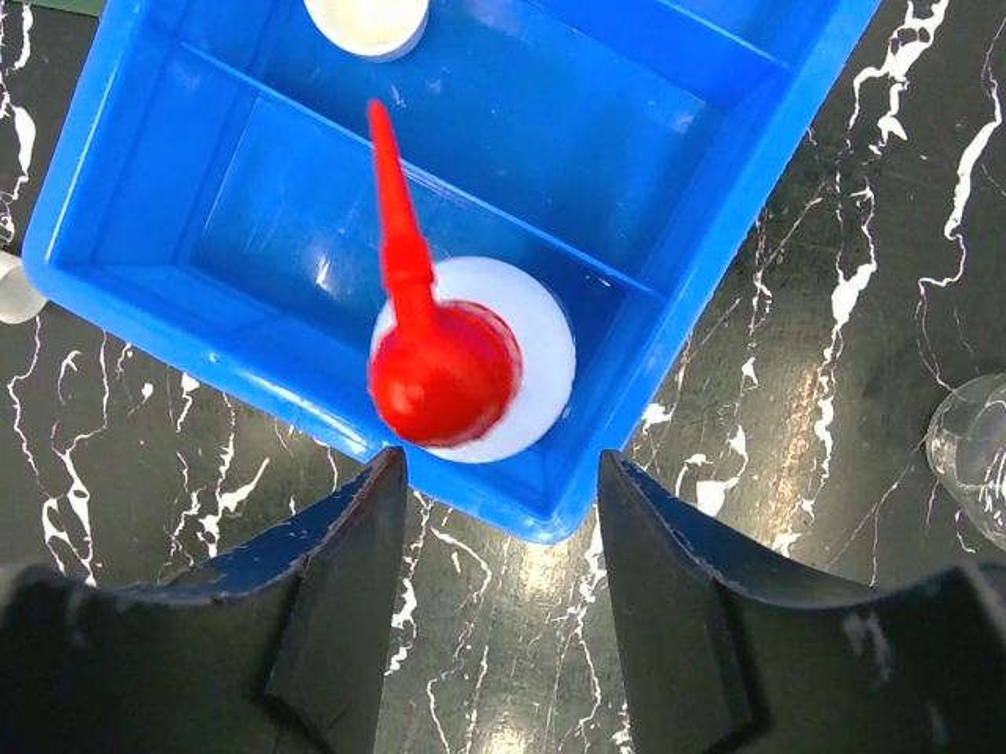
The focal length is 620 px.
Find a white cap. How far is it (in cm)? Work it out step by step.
Pixel: (374, 30)
Edge pixels: (321, 30), (423, 30)
Size in pixels = 423 - 321 = 102 px
Real size ≈ 3.6 cm
Depth = focal length · real size / size in pixels = 620 · 3.6 / 102 = 21.9 cm
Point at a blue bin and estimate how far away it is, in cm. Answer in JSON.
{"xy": [599, 145], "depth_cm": 25.7}
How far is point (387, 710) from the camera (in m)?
0.315
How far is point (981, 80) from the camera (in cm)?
25.0
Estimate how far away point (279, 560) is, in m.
0.082
